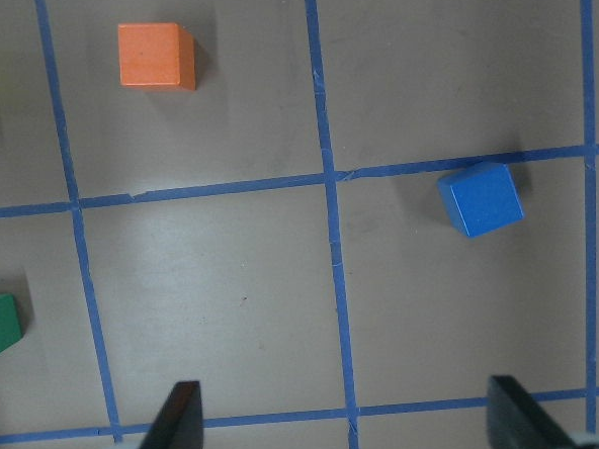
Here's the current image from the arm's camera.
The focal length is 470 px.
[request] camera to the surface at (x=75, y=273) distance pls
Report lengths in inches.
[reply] 18.3 in.
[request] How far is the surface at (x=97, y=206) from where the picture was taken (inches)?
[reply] 17.8 in.
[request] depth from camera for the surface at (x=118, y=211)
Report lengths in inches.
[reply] 17.8 in.
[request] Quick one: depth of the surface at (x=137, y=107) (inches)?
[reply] 17.1 in.
